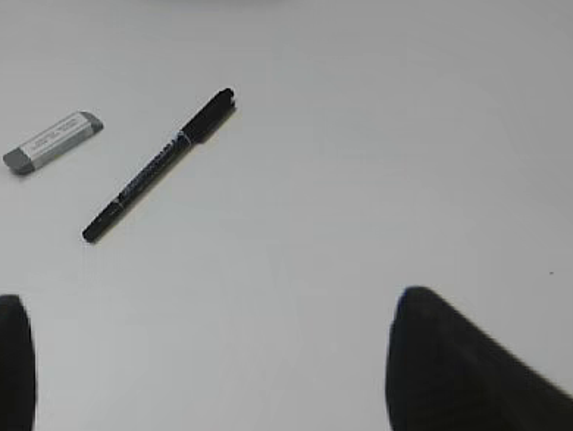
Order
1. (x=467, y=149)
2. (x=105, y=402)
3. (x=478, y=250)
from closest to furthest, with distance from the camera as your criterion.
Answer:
(x=105, y=402), (x=478, y=250), (x=467, y=149)

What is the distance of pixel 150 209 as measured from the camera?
1.374 feet

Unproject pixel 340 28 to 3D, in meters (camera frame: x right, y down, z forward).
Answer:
(0.038, -0.132, 0.514)

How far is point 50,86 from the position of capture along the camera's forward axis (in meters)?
0.468

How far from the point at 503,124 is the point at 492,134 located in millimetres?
12

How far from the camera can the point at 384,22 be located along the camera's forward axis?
1.708 ft

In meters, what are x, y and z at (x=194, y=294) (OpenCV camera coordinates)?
(-0.050, 0.043, 0.390)

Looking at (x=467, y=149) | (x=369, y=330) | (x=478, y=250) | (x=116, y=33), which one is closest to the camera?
(x=369, y=330)

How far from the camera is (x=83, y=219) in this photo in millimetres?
412

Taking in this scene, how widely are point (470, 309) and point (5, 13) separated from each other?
37.3 cm

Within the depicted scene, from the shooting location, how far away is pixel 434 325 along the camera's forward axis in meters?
0.106

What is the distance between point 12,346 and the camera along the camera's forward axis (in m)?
0.105

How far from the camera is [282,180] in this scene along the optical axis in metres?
0.437

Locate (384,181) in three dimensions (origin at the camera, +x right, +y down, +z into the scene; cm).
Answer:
(5.9, -2.1, 44.2)

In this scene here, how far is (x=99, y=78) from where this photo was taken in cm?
47.4

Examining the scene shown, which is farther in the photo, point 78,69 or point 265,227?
point 78,69

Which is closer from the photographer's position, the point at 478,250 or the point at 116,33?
the point at 478,250

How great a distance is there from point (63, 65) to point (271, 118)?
0.147m

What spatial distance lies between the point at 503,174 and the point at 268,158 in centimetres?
14.2

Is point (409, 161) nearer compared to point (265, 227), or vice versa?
point (265, 227)

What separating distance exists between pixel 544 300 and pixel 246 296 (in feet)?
0.525

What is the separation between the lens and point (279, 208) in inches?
16.76

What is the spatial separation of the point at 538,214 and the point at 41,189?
0.293 metres
